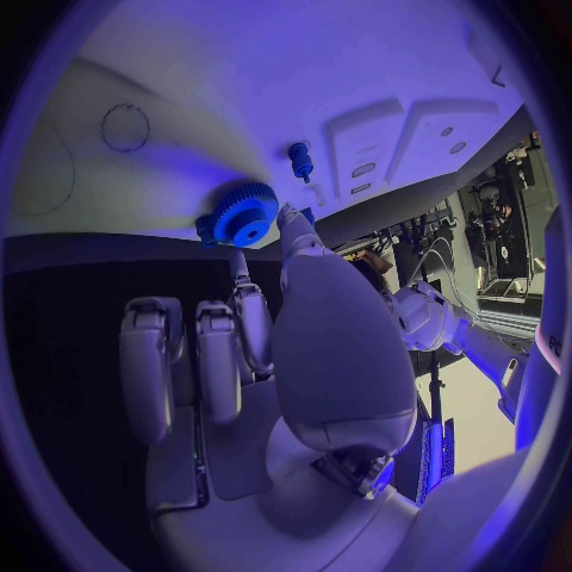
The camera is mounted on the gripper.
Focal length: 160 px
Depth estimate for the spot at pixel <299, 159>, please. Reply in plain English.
I'd say 9.1 centimetres.
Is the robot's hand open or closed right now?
Partly closed, around the blue part
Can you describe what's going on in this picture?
A pale robotic hand with jointed fingers is reaching toward a blue toothed wheel by a light-coloured surface. Another small blue part and some raised panels are also on that side, and the scene is tinted with blue-violet light. Another robot arm, cables and equipment can be seen in the background on the right.
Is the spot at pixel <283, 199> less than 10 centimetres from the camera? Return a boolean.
False
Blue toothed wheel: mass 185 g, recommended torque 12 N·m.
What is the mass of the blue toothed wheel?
185 g
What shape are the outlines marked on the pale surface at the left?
They are roughly circular.
